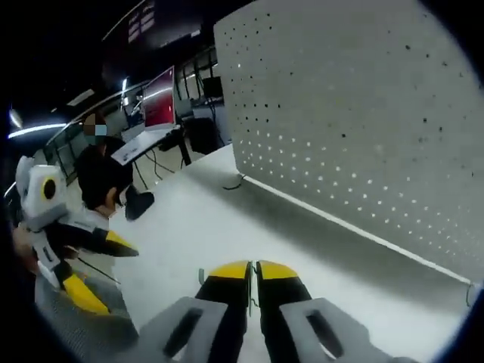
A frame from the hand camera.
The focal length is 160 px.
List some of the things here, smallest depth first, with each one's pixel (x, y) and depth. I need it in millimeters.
- white desk: [255, 202]; 328 mm
- white desk: [145, 141]; 510 mm
- red monitor: [158, 106]; 538 mm
- black office chair: [201, 132]; 2454 mm

